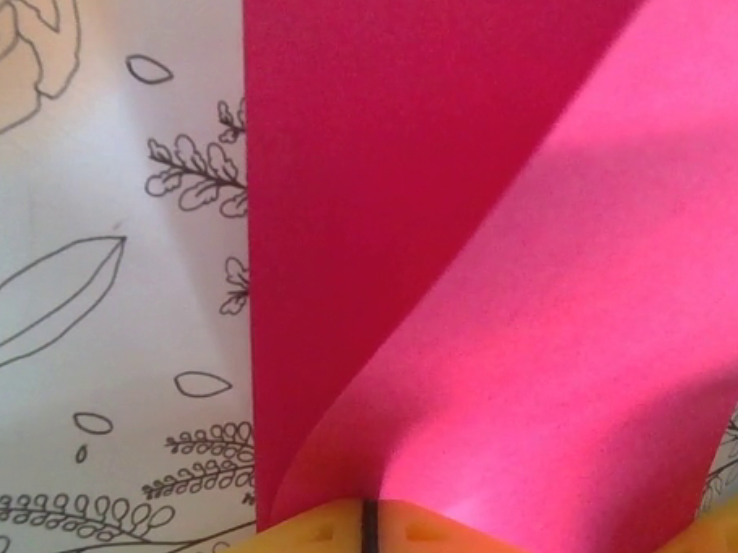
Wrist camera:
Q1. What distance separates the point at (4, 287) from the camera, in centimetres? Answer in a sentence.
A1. The point at (4, 287) sits 7 centimetres from the camera.

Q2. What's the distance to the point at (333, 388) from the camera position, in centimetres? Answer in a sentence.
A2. From the lens, the point at (333, 388) is about 9 centimetres away.

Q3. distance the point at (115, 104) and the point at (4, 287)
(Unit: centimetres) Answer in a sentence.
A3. The segment joining the point at (115, 104) and the point at (4, 287) has a length of 2 centimetres.

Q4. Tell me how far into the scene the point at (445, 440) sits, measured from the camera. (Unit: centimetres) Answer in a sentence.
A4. The point at (445, 440) lies at roughly 10 centimetres from the camera.

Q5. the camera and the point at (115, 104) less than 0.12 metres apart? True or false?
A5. true

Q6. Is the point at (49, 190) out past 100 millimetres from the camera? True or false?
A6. false

